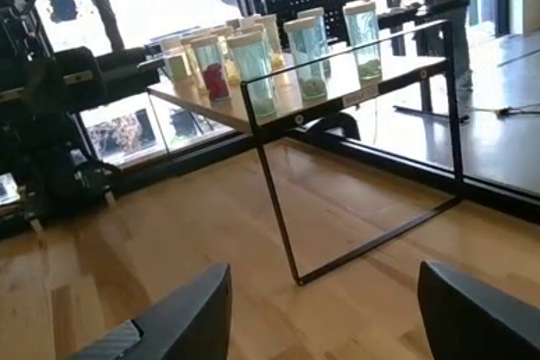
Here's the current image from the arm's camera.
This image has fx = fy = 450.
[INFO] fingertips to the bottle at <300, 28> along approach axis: 30 centimetres
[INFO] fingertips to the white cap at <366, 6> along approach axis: 31 centimetres
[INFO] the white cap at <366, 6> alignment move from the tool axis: Right: 5 centimetres and up: 7 centimetres
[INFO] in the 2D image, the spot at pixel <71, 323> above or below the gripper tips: Below
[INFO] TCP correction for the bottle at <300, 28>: Left: 0 centimetres and up: 6 centimetres
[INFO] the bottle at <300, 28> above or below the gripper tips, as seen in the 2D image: Above
